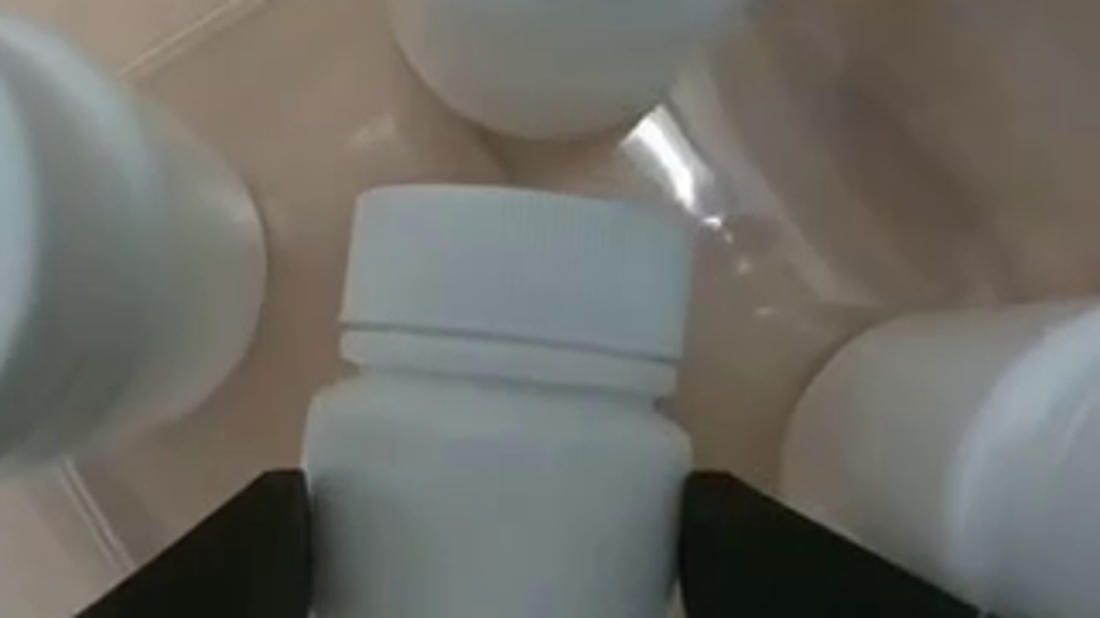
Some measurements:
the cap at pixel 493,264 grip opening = 1.4 cm
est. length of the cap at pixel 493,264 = 3.4 cm
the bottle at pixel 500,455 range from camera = 10.2 cm
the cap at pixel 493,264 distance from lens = 10.5 cm
